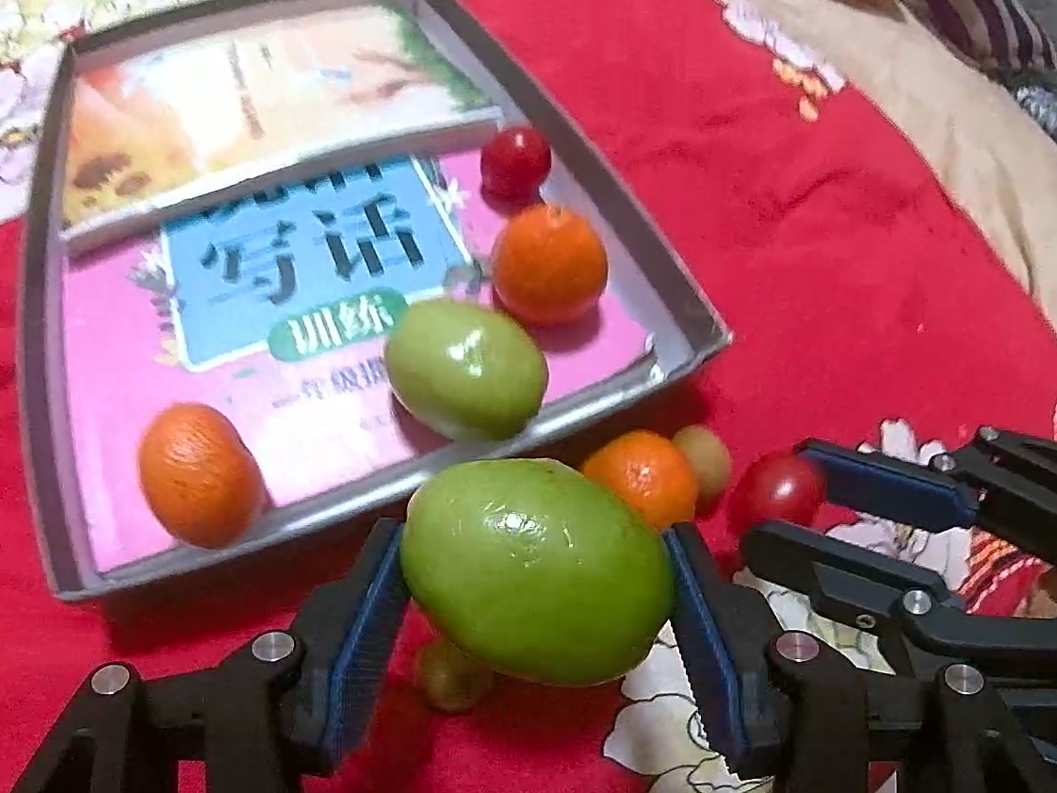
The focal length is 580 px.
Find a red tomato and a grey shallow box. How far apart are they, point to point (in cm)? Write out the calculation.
Red tomato: pixel (514, 161), depth ≈ 22.5 cm
Grey shallow box: pixel (650, 280), depth ≈ 22.1 cm
Gap across the image ≈ 7.3 cm
Depth gap = 22.5 - 22.1 = 0.4 cm
Straight-line distance = √(gap across the image² + depth gap²) = √(7.3² + 0.4²) = 7.3 cm
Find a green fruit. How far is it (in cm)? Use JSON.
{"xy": [525, 561], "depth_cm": 9.4}
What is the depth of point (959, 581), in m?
0.208
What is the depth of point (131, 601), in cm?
13.1
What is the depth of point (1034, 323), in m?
0.301
